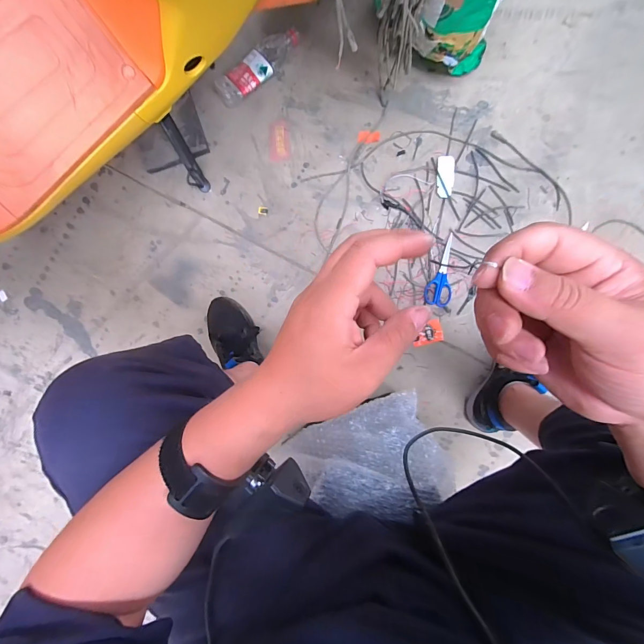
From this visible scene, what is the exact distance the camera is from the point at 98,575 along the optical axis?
0.21 m

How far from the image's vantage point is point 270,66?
733 mm

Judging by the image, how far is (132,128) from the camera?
23.09 inches

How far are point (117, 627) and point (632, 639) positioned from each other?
0.39 meters

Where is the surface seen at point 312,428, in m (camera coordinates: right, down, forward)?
(-0.017, 0.187, 0.574)

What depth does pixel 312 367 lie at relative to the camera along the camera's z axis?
18.6cm

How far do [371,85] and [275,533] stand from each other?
880mm

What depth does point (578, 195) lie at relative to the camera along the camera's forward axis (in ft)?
2.41

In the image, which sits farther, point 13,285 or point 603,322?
point 13,285

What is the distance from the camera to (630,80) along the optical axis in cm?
72.2

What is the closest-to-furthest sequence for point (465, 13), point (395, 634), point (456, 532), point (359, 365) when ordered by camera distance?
point (359, 365), point (395, 634), point (456, 532), point (465, 13)

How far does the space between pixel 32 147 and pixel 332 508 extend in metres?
0.78

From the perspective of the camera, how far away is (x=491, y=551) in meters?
0.33

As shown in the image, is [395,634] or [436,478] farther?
[436,478]

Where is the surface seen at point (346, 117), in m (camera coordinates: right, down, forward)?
(0.057, -0.477, 0.762)

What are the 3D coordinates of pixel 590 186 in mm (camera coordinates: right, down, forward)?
(602, -303, 733)

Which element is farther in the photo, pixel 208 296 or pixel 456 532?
pixel 208 296

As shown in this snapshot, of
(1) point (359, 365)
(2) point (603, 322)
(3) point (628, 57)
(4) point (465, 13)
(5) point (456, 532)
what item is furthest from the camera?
(3) point (628, 57)

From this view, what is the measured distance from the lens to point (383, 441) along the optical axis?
1.731 ft

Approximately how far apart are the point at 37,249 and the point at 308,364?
3.070ft

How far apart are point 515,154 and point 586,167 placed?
6.33 inches

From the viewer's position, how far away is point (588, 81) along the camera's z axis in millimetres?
723

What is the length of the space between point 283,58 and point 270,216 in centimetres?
35.9
